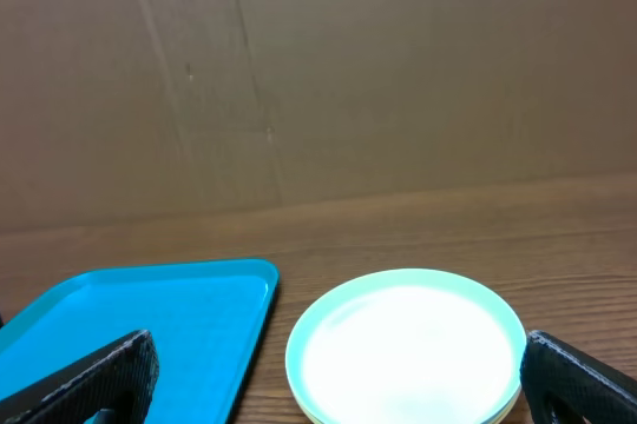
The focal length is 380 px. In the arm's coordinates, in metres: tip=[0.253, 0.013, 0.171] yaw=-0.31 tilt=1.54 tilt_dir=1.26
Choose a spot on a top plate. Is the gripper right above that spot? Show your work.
Top plate: at (405, 351)
Going straight down, the gripper lands: below the image
Gap right in the image ≈ 0.029 m
Gap up in the image ≈ 0.164 m
Image right, in the arm's axes = (cos(yaw), sin(yaw)) = (cos(-0.31), sin(-0.31)) = (0.952, -0.305)
Image up, in the arm's axes = (-sin(yaw), cos(yaw)) = (0.305, 0.952)
Move = gap right × image right + gap up × image up = 0.029 × (0.952, -0.305) + 0.164 × (0.305, 0.952) = (0.078, 0.147) m
Goal = tip + move = (0.253, 0.013) + (0.078, 0.147) = (0.331, 0.160) m
Distance to move = √(0.078² + 0.147²) = 0.166 m
Lined up (within 0.02 m)? 0.166 ≥ 0.02, so no
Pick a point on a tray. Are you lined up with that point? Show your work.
Tray: at (201, 302)
Going straight down, the gripper lands: below the image
Gap right in the image ≈ -0.183 m
Gap up in the image ≈ 0.267 m
Image right, in the arm's axes = (cos(yaw), sin(yaw)) = (cos(-0.31), sin(-0.31)) = (0.952, -0.305)
Image up, in the arm's axes = (-sin(yaw), cos(yaw)) = (0.305, 0.952)
Move = gap right × image right + gap up × image up = -0.183 × (0.952, -0.305) + 0.267 × (0.305, 0.952) = (-0.093, 0.310) m
Goal = tip + move = (0.253, 0.013) + (-0.093, 0.310) = (0.160, 0.323) m
Distance to move = √((-0.093)² + 0.310²) = 0.324 m
Lined up (within 0.02 m)? 0.324 ≥ 0.02, so no
